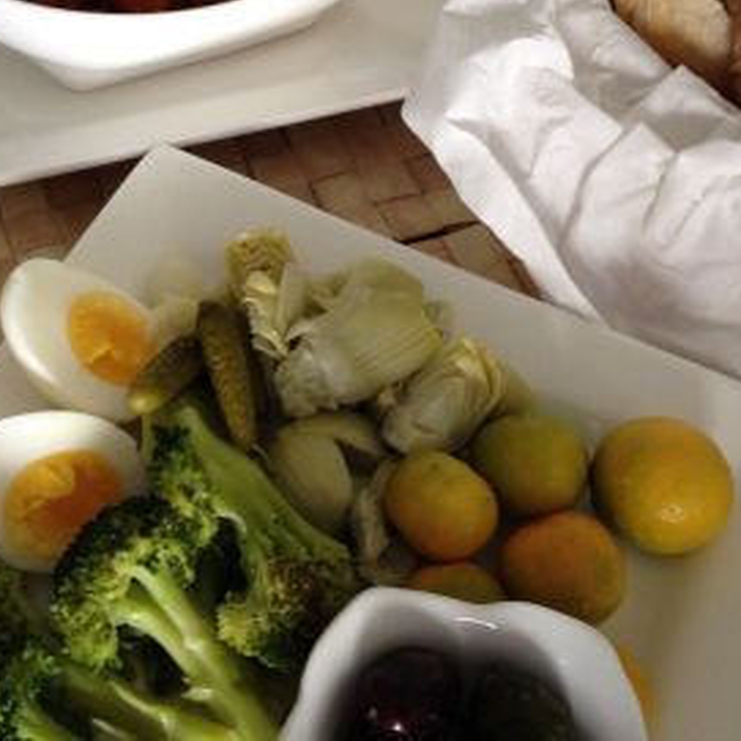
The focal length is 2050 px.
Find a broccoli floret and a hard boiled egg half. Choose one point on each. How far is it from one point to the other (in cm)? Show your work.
Broccoli floret: at (263, 540), depth ~ 53.7 cm
Hard boiled egg half: at (34, 482), depth ~ 56.5 cm
Gap across the image ~ 6.4 cm
Depth gap = 56.5 - 53.7 = 2.8 cm
Straight-line distance = sqrt(gap across the image**2 + depth gap**2) = sqrt(6.4**2 + 2.8**2) = 7.0 cm
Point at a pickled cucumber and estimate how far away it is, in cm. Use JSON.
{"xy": [231, 370], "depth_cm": 57.3}
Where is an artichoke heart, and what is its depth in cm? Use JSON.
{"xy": [356, 340], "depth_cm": 57.1}
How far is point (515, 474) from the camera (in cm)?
56.2
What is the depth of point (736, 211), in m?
0.603
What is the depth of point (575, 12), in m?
0.658
